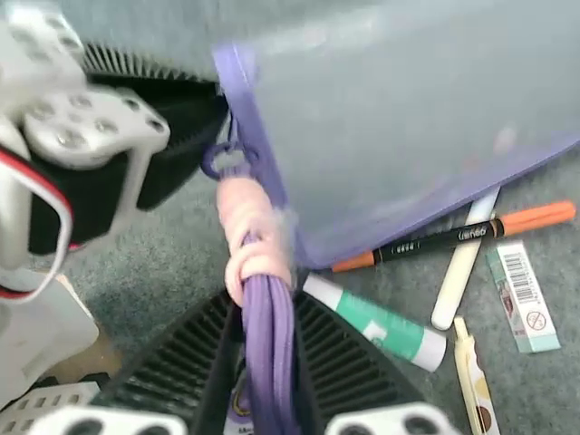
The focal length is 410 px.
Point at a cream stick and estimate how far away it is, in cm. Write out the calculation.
Location: (470, 372)
Opposite edges: (460, 380), (484, 374)
Size in the image = sqrt((484 - 460)**2 + (380 - 374)**2) = 25 px
True size ~ 1.3 cm
Depth = focal length * true size / size in the image = 410 * 1.3 / 25 = 21.3 cm
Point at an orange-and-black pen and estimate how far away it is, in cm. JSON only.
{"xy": [463, 236], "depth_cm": 25.2}
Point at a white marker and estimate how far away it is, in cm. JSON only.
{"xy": [461, 268], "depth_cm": 24.3}
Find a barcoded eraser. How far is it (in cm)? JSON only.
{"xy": [521, 295], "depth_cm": 22.9}
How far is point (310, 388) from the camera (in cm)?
8.6
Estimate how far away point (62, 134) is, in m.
0.102
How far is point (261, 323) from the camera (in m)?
0.104
